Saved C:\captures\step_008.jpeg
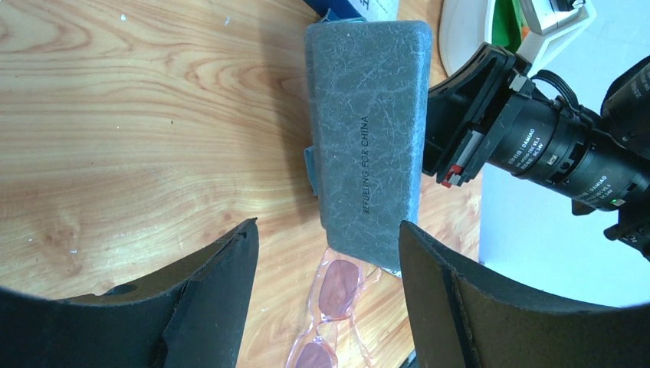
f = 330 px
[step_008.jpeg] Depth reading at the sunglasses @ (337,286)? I'd estimate 33.9 cm.
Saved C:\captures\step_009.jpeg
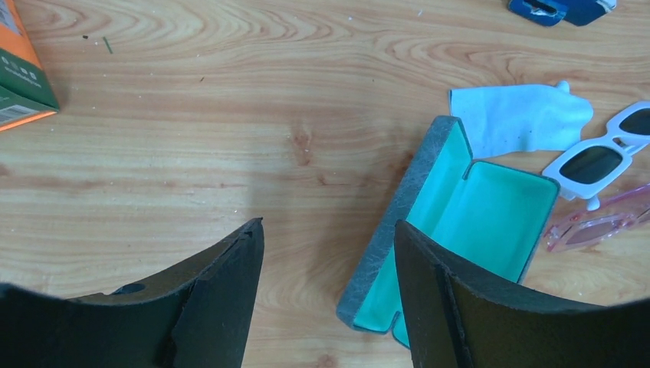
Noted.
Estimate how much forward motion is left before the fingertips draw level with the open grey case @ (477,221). Still 6.3 cm.
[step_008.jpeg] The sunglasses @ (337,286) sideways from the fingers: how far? Close to 0.8 cm to the right.
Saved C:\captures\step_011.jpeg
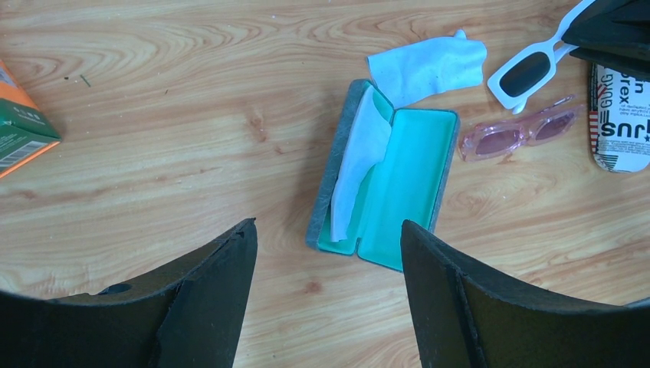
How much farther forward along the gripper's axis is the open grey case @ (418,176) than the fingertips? Still 13.0 cm.
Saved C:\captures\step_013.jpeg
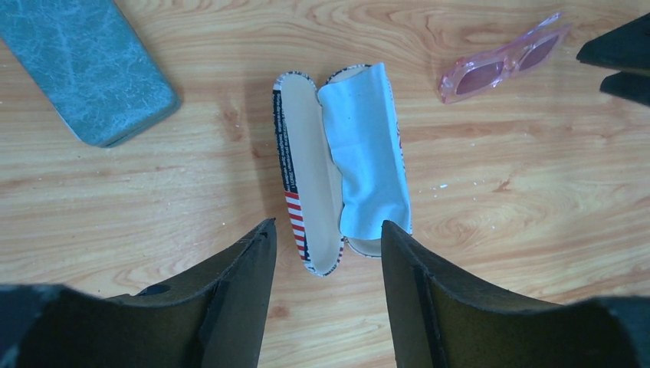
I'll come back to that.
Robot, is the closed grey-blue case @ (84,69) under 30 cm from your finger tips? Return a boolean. True
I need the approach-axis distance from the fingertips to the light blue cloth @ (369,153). 11.5 cm forward.
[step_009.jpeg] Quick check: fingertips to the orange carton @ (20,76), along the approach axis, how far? That'd be 9.8 cm.
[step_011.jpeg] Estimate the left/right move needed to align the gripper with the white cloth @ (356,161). Best guess: 2.5 cm to the right.
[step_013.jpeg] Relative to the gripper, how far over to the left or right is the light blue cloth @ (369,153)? It comes to 3.3 cm to the right.
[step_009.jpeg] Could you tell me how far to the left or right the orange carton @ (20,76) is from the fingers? It's 18.9 cm to the left.
